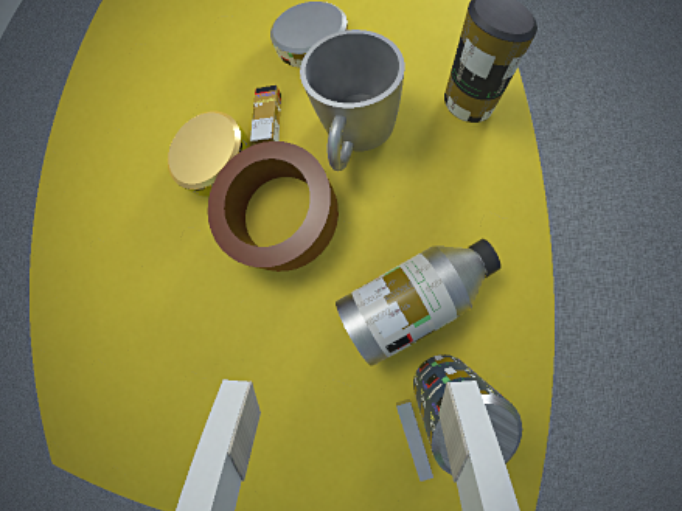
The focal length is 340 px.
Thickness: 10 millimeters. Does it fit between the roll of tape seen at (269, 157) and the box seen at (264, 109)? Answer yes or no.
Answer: Yes.
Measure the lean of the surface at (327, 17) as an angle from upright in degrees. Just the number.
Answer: 90
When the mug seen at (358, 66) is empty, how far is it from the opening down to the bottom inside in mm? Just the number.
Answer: 88
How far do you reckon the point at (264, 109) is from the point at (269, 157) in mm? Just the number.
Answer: 75
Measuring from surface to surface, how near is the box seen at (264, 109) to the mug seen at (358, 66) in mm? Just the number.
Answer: 46
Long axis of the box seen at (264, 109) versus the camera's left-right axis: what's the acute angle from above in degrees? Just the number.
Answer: 88
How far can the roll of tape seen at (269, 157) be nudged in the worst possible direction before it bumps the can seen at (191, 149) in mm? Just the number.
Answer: 5
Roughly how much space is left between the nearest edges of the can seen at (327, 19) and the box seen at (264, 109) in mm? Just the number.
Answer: 36
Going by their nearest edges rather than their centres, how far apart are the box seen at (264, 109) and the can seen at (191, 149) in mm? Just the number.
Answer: 6
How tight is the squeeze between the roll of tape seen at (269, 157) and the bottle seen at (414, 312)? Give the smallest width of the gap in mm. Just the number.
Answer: 44
